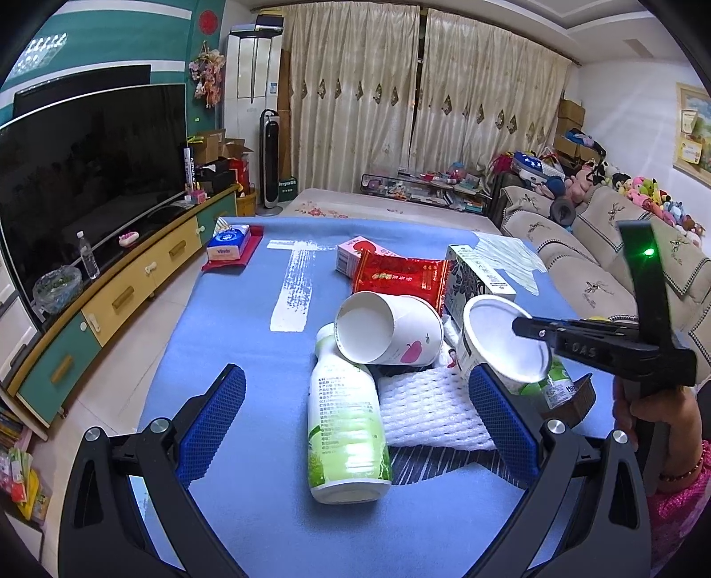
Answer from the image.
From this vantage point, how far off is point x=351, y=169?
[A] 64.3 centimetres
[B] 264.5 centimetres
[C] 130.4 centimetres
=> [B]
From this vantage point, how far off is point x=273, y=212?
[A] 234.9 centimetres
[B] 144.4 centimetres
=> [A]
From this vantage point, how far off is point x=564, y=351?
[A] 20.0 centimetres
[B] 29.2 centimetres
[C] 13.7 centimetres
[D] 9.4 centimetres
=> [C]
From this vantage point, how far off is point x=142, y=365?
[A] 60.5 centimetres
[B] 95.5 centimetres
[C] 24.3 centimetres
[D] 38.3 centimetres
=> [B]
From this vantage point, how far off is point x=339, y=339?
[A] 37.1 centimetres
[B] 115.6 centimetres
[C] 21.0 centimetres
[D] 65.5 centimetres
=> [C]
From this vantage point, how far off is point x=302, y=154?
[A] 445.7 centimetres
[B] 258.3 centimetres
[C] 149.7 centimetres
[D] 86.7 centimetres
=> [B]
